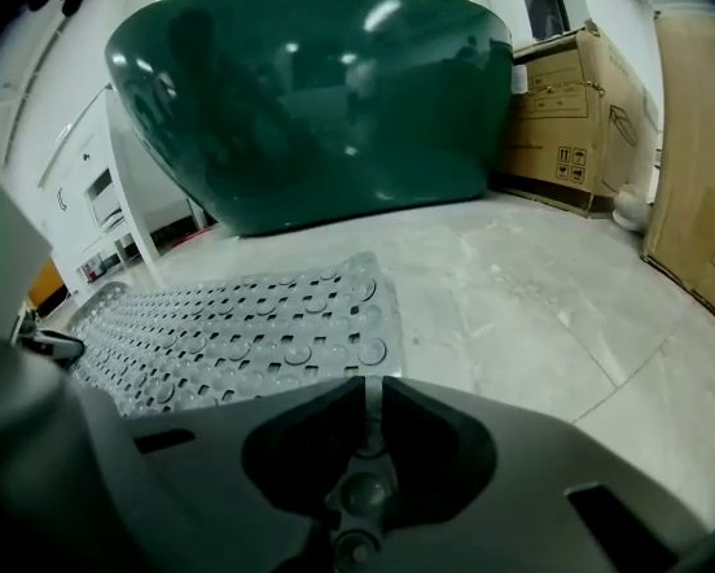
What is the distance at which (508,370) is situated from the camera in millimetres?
104

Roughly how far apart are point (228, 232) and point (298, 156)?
1.580 ft

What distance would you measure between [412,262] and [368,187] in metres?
0.254

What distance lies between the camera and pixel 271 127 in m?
0.281

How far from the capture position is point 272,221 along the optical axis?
423 mm

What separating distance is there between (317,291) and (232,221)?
40.3 centimetres

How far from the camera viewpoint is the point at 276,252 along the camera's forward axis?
35.0 cm

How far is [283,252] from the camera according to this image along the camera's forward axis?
344 mm

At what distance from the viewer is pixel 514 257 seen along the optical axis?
0.692ft

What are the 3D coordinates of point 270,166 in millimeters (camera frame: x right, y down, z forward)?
(-177, -235, 335)

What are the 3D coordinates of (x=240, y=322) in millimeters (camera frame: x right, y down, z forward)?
(-119, 36, 182)

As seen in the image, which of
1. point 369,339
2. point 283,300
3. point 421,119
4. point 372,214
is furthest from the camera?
point 372,214

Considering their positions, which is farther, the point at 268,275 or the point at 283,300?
the point at 268,275

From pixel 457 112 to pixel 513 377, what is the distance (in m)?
0.495

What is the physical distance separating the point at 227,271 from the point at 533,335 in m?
0.424

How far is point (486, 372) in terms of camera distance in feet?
0.354

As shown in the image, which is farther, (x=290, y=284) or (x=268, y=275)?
(x=268, y=275)

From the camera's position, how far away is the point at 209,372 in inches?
5.39

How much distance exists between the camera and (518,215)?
0.347 m

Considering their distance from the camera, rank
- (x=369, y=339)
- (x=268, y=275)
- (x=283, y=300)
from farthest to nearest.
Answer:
(x=268, y=275), (x=283, y=300), (x=369, y=339)

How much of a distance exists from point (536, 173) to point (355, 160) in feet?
1.958

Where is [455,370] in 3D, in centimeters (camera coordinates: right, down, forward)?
(6.4, 5.6, 11.5)

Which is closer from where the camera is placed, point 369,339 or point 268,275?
point 369,339
